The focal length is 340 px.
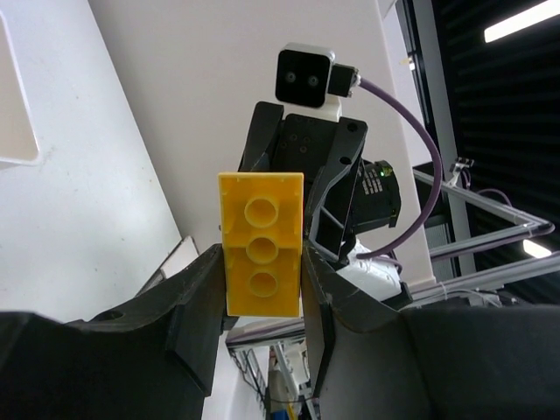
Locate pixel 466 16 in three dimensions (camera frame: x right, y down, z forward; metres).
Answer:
(1.764, -1.897, 3.232)

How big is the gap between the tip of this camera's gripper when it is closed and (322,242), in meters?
0.08

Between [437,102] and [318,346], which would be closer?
[318,346]

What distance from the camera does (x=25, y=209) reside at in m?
0.36

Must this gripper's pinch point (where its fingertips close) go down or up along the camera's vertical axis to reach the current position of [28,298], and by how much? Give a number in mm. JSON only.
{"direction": "down", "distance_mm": 67}

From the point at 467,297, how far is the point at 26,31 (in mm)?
962

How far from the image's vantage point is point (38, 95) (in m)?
0.43

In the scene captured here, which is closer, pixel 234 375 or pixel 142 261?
pixel 142 261

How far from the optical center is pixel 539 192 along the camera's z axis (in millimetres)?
2959

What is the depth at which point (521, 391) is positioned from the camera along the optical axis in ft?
0.10

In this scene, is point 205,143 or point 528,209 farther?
point 528,209

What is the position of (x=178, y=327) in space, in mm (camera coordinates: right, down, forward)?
(-23, 25, 77)

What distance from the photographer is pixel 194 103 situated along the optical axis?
0.72 m

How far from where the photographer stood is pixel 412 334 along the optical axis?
35mm

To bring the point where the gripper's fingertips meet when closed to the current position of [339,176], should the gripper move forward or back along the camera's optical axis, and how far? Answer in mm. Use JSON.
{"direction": "forward", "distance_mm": 64}

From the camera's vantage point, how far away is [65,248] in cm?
40.4

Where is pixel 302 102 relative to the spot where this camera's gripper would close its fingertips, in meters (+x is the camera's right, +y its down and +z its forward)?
(0.022, -0.106, 0.125)

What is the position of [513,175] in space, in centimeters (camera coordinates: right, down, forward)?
(219.6, -37.5, 322.0)

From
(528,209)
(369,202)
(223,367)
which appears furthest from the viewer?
(528,209)

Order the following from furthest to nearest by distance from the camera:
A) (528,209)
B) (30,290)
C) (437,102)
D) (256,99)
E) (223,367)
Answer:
(437,102), (528,209), (223,367), (256,99), (30,290)

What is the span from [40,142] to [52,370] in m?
0.47

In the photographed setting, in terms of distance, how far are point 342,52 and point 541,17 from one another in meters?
2.54

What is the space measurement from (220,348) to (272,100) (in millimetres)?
570

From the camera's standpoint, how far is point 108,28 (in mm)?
684

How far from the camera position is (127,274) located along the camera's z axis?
1.689 feet

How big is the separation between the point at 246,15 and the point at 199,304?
2.355 ft

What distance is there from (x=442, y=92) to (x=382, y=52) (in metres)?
3.52
